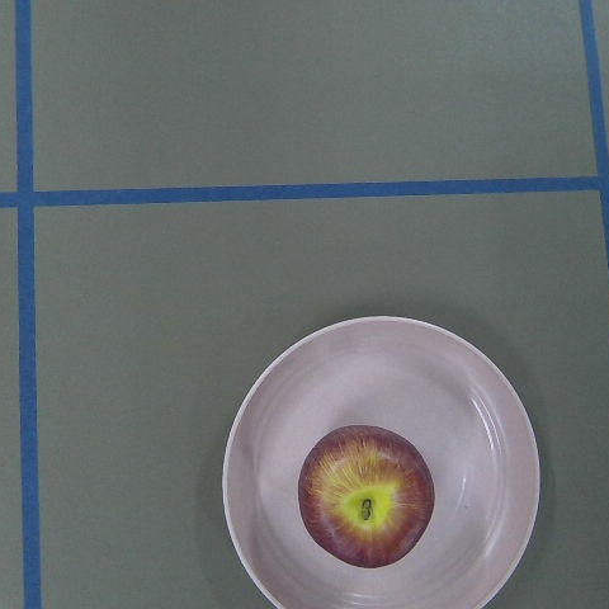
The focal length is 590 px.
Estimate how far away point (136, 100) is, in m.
0.40
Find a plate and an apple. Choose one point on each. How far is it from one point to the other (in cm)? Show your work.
Plate: pixel (401, 374), depth ≈ 39.8 cm
Apple: pixel (364, 481), depth ≈ 32.2 cm
Difference in the image plane ≈ 5.8 cm
Depth difference = 39.8 − 32.2 = 7.6 cm
Total distance = √(difference in the image plane² + depth difference²) = √(5.8² + 7.6²) = 9.6 cm
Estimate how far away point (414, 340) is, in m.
0.39
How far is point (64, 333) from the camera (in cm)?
38.3
